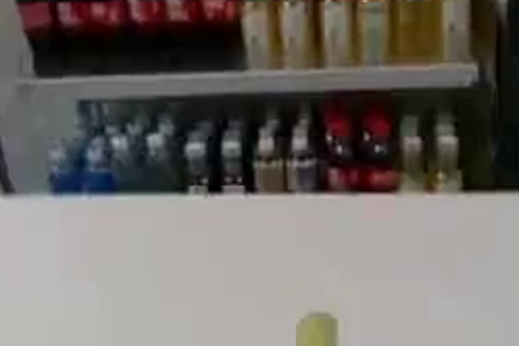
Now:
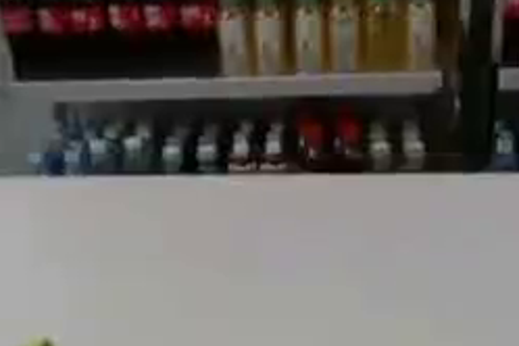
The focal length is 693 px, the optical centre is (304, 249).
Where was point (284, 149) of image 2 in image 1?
[311, 144]
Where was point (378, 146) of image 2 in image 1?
[409, 141]
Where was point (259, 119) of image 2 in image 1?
[285, 113]
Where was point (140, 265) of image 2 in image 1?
[147, 306]
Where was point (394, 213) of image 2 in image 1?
[425, 243]
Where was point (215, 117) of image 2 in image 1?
[240, 112]
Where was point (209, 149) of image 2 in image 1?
[234, 145]
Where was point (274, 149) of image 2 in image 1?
[300, 145]
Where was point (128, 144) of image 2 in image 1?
[150, 141]
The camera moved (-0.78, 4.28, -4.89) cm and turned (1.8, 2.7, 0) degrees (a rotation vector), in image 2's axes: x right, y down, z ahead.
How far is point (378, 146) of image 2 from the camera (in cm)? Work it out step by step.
Match in image 1: (409, 141)
Lens distortion: small
With the camera's turn undone = (409, 141) rotated by (-1.8, -2.7, 0) degrees = (375, 164)
Shift in y = 164 - 146 = 18 px
Pixels from centre = 164 - 249 = -85 px
Depth = (focal length * move down - pixels from centre * move ahead) / shift = (693 * 4.28 - (-85) * (-4.89)) / 18 = (2966.04 - 415.65) / 18 = 2550.39 / 18 = 141.7 cm
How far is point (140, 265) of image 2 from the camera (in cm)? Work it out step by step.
Match in image 1: (147, 306)
Lens distortion: small
With the camera's turn undone = (147, 306) rotated by (-1.8, -2.7, 0) degrees = (112, 329)
Shift in y = 329 - 265 = 64 px
Pixels from centre = 329 - 249 = 80 px
Depth = (focal length * move down - pixels from centre * move ahead) / shift = (693 * 4.28 - 80 * (-4.89)) / 64 = (2966.04 - (-391.2)) / 64 = 3357.24 / 64 = 52.5 cm
